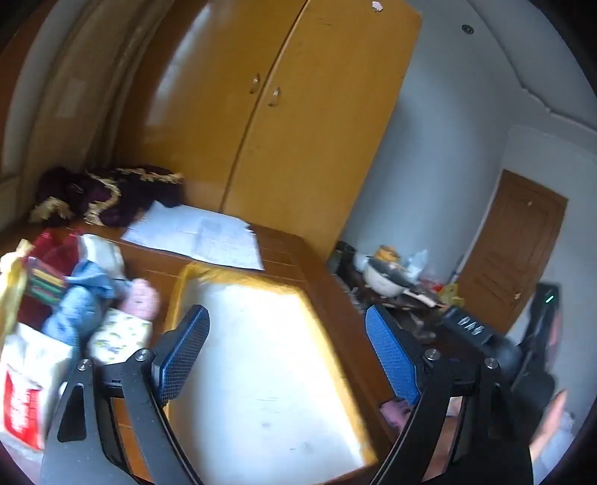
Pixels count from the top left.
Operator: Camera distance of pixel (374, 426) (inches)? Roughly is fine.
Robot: 8 in
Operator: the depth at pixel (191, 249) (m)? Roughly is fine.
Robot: 0.43 m
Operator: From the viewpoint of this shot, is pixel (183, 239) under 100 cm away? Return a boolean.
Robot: True
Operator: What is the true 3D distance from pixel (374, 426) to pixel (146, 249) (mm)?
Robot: 462 mm
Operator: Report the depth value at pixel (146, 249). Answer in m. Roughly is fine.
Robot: 0.37 m
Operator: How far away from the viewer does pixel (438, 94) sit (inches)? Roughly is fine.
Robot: 50 in
